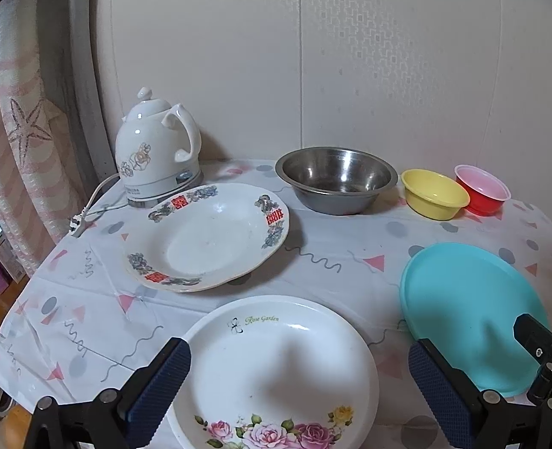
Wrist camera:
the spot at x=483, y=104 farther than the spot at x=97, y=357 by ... 17.6 cm.
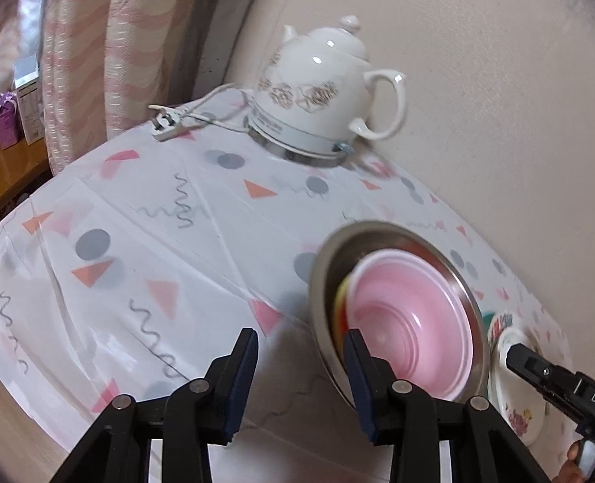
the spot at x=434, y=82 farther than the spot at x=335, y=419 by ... 17.3 cm.
